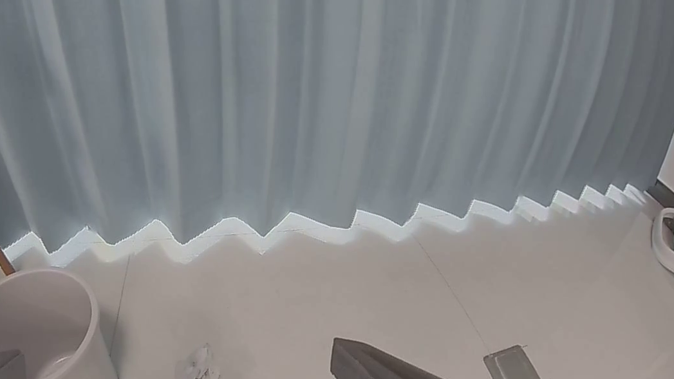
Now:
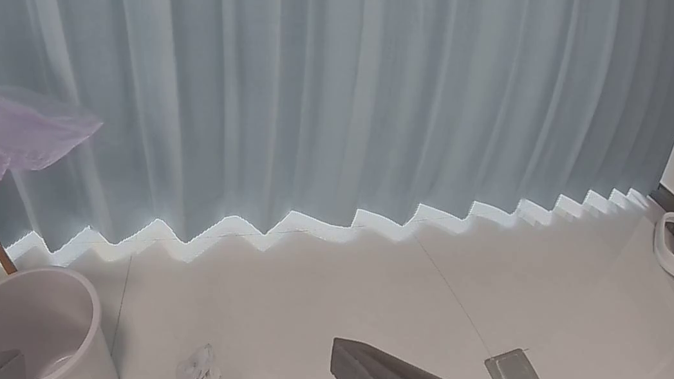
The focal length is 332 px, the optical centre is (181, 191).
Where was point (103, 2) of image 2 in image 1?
[100, 3]
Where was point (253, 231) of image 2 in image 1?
[252, 233]
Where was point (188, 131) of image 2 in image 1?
[186, 131]
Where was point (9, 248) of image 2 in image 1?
[7, 249]
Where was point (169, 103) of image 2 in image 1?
[166, 103]
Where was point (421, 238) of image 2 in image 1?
[420, 237]
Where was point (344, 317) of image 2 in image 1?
[343, 317]
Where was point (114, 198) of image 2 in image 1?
[111, 199]
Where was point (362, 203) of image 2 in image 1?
[361, 203]
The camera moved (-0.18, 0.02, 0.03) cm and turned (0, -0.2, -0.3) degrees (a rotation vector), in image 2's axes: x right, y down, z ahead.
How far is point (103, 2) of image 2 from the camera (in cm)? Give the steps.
Match in image 1: (100, 3)
Lens distortion: too large to triangulate
Depth ≈ 61.7 cm
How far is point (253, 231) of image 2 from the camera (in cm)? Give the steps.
Match in image 1: (252, 233)
Lens distortion: small
Corrected for the turn = (252, 233) rotated by (0, 0.2, 0.3) degrees = (253, 233)
Disparity in y = 233 - 231 = 2 px, too small to triangulate
Depth ≈ 91.3 cm
